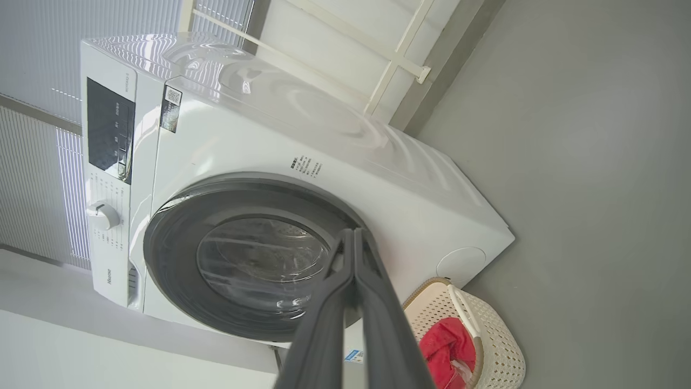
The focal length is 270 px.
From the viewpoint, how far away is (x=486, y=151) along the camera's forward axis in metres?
0.842

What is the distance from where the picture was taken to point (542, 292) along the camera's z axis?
0.522 m

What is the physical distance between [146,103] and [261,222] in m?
0.261

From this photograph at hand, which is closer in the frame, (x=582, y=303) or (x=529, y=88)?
(x=582, y=303)

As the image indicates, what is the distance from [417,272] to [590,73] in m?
0.589

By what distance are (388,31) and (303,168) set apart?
897mm

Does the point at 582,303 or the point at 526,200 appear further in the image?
the point at 526,200

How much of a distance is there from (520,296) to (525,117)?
491 mm

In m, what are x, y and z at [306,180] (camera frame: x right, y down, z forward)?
(-0.066, -0.060, 0.460)

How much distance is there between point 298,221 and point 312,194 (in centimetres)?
6.2

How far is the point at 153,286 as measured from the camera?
58.1cm

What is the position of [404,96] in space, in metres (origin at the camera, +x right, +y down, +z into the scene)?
(0.284, -0.569, 1.273)

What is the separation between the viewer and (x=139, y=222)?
504 millimetres

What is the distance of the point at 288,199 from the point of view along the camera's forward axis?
45.1 centimetres

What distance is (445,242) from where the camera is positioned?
52.4 centimetres

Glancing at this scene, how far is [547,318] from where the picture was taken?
0.493 metres

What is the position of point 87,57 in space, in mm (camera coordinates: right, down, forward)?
(-380, -233, 373)

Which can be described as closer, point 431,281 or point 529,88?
point 431,281

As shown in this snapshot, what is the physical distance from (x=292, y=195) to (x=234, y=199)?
10.2 centimetres

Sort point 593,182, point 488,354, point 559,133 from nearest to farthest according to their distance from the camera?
point 488,354 < point 593,182 < point 559,133

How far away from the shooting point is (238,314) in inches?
24.47

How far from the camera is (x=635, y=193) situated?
0.418m

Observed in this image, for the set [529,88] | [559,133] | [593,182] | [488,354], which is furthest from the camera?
[529,88]
